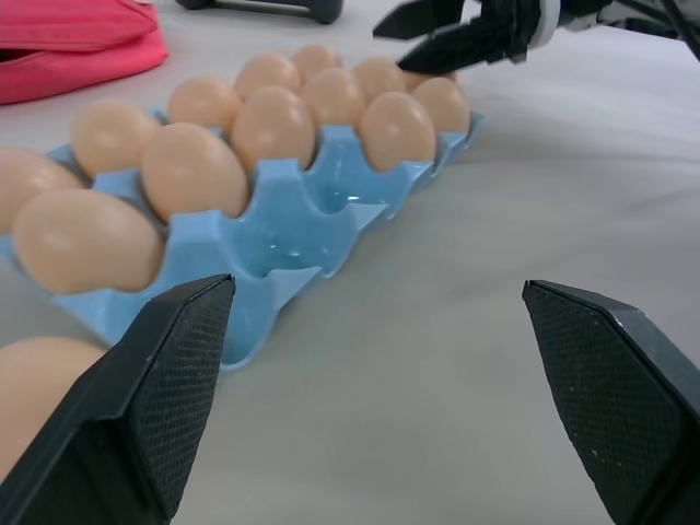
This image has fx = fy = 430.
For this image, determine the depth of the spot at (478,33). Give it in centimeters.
approximately 26.6 cm

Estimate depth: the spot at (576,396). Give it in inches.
approximately 3.2 in

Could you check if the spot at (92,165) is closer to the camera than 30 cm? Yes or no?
yes

